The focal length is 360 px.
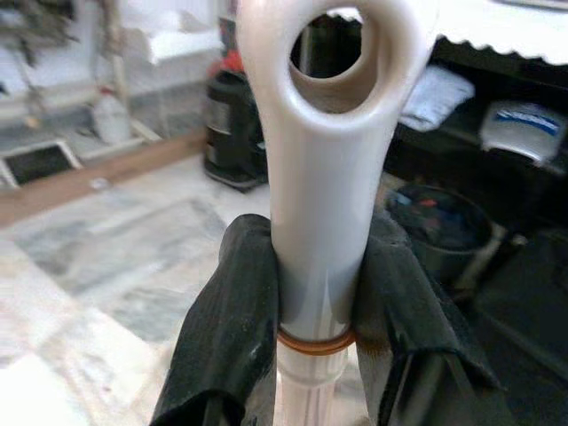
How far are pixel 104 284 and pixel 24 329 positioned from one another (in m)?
0.206

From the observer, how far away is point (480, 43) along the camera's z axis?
0.882m

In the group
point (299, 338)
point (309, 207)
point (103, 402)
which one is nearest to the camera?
point (309, 207)

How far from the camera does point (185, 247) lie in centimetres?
116.2

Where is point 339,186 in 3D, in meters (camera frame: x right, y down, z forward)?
(0.009, -0.004, 0.063)

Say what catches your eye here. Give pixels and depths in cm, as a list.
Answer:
- looped handle (323,169): 6.1 cm

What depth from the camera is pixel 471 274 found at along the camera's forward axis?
0.992 meters

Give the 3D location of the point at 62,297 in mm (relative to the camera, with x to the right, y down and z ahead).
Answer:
(-619, 240, 991)

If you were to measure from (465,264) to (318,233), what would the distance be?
0.931 m

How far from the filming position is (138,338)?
0.916m

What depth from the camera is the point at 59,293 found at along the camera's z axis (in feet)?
3.292

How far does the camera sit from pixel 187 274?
1075mm

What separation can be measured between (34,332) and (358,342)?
109.4 cm

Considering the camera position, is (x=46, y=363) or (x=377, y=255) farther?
(x=46, y=363)

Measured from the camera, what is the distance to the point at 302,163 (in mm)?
62

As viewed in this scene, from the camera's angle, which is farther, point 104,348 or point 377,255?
point 104,348

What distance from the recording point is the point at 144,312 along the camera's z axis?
97.1cm
